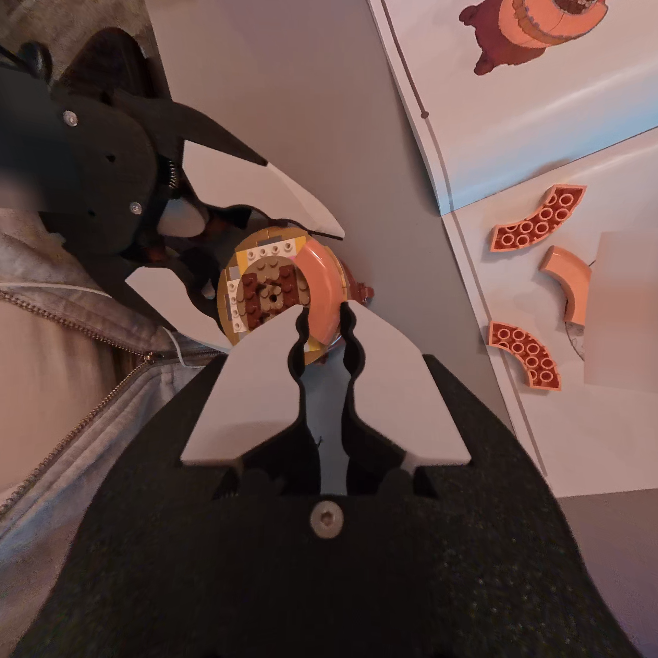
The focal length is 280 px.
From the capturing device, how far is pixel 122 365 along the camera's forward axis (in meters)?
0.18

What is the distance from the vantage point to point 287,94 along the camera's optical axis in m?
0.22

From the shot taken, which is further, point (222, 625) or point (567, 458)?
point (567, 458)

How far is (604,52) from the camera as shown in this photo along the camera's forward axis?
0.488 ft

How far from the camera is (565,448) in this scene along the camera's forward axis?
17.3cm

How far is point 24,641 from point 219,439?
3.7 centimetres

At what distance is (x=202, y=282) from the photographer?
0.20m

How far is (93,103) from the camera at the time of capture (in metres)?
0.12

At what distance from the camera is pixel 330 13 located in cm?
20.4

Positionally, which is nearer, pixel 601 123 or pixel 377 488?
pixel 601 123

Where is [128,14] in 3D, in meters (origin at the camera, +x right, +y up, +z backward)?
(-0.832, 1.308, -1.147)

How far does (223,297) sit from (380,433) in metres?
0.14

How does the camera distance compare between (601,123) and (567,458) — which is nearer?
(601,123)

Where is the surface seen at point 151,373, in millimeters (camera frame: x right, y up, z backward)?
(-123, -31, -192)

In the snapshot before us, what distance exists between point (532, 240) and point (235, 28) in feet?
0.94

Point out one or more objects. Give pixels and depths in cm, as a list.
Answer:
- curved brick [320, 281]: 14.1 cm
- assembly [222, 302]: 17.2 cm

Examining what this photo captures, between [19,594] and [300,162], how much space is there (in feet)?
0.98

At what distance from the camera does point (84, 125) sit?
0.418 ft
